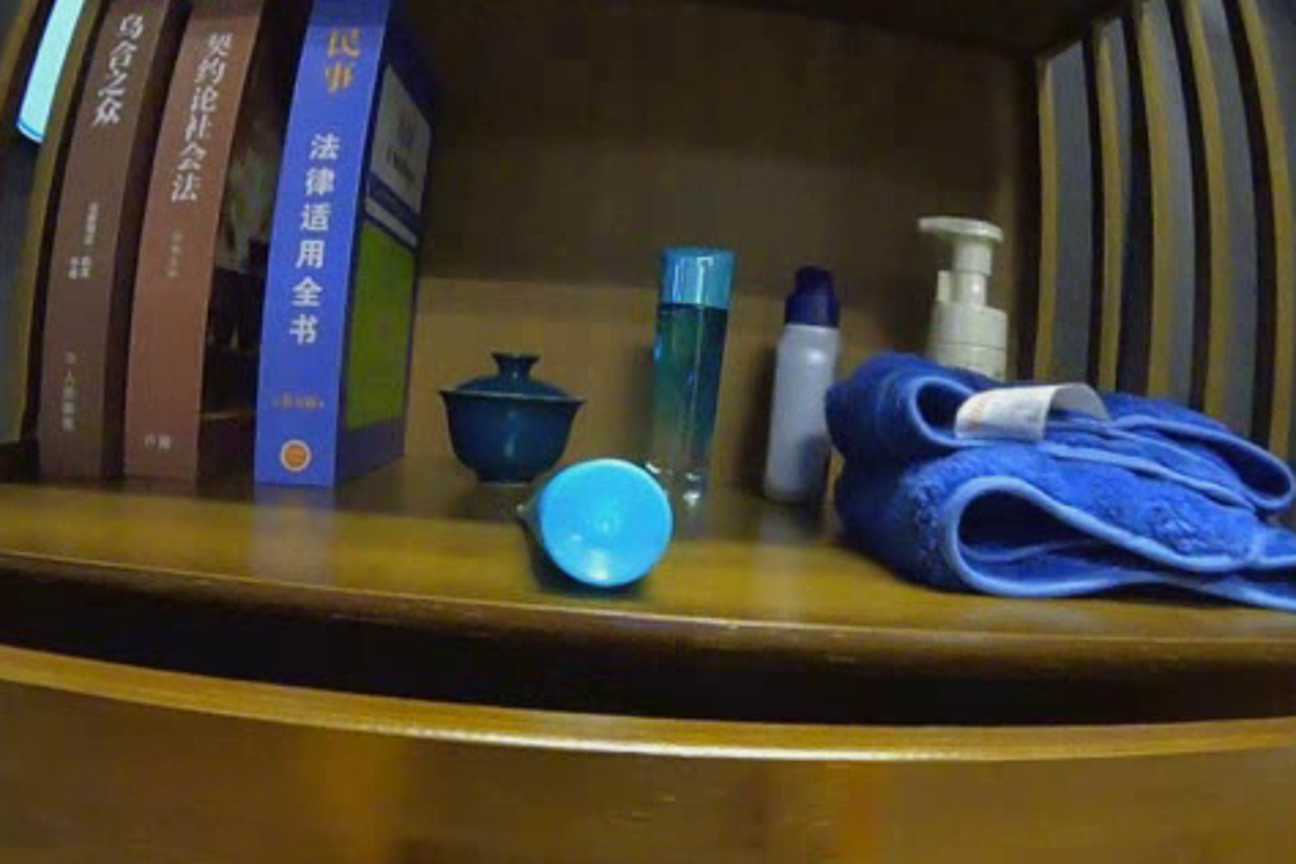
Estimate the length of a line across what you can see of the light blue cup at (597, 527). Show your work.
True span ≈ 3.2 cm
Edge pixels: (538, 546), (668, 505)
Span in the image = √((668 − 538)² + (546 − 505)²) = 136 px
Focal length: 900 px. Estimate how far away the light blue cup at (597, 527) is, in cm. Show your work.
Distance = focal length × true span ÷ span in the image = 900 × 3.2 ÷ 136 = 21.2 cm
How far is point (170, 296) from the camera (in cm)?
33.2
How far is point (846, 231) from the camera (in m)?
0.502
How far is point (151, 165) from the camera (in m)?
0.318
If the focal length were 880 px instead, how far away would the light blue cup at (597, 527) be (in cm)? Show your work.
Distance = focal length × true span ÷ span in the image = 880 × 3.2 ÷ 136 = 20.7 cm
